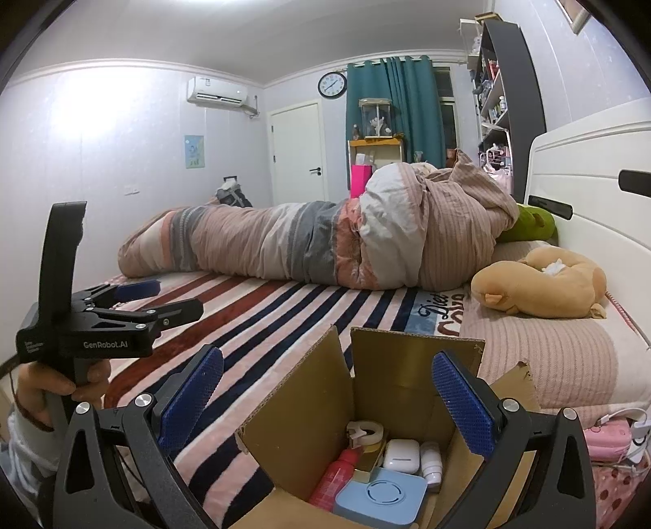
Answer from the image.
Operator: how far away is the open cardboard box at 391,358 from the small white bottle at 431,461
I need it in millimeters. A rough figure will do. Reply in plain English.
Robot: The estimated distance from the open cardboard box at 391,358 to the small white bottle at 431,461 is 147 millimeters.
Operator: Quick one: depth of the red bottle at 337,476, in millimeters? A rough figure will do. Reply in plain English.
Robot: The image puts the red bottle at 337,476 at a depth of 202 millimeters.
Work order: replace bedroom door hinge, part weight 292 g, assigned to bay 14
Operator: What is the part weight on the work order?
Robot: 292 g
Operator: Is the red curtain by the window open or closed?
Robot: The curtain is teal, not red
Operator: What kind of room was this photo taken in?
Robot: A bedroom
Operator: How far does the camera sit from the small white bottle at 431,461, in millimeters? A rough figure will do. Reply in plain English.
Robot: The small white bottle at 431,461 is at a depth of 213 millimeters.
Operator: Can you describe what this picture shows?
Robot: A hand-held gripper with blue pads is held over an open cardboard box of small items, in front of a bed with striped sheets, a rumpled quilt and a tan plush toy.
